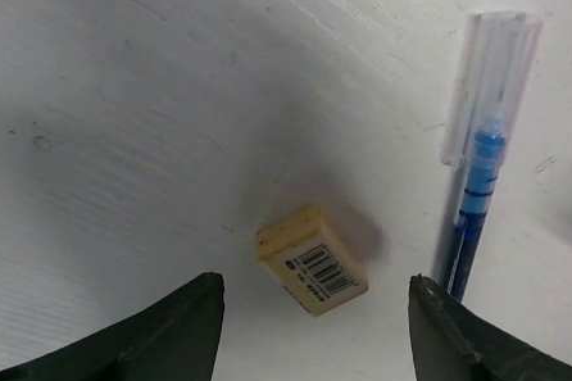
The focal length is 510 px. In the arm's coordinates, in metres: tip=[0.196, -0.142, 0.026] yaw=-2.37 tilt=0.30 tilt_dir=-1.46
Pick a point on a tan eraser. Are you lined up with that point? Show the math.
Tan eraser: at (311, 258)
Where the gripper would land: (311, 275)
Offset right in the image ≈ 0.001 m
Offset up in the image ≈ 0.006 m
Image right, in the arm's axes = (cos(yaw), sin(yaw)) = (cos(-2.37), sin(-2.37)) = (-0.717, -0.697)
Image up, in the arm's axes = (-sin(yaw), cos(yaw)) = (0.697, -0.717)
Move = offset right × image right + offset up × image up = 0.001 × (-0.717, -0.697) + 0.006 × (0.697, -0.717) = (0.003, -0.005) m
Target = tip + move = (0.196, -0.142) + (0.003, -0.005) = (0.199, -0.147) m
Distance to move = √(0.003² + (-0.005)²) = 0.006 m
Lined up (within 0.02 m)? 0.006 < 0.02, so yes
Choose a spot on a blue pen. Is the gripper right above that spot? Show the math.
Blue pen: at (476, 186)
Where the gripper would land: (311, 275)
Offset right in the image ≈ 0.051 m
Offset up in the image ≈ 0.023 m
Image right, in the arm's axes = (cos(yaw), sin(yaw)) = (cos(-2.37), sin(-2.37)) = (-0.717, -0.697)
Image up, in the arm's axes = (-sin(yaw), cos(yaw)) = (0.697, -0.717)
Move = offset right × image right + offset up × image up = 0.051 × (-0.717, -0.697) + 0.023 × (0.697, -0.717) = (-0.021, -0.052) m
Target = tip + move = (0.196, -0.142) + (-0.021, -0.052) = (0.175, -0.194) m
Distance to move = √((-0.021)² + (-0.052)²) = 0.056 m
Lined up (within 0.02 m)? 0.056 ≥ 0.02, so no
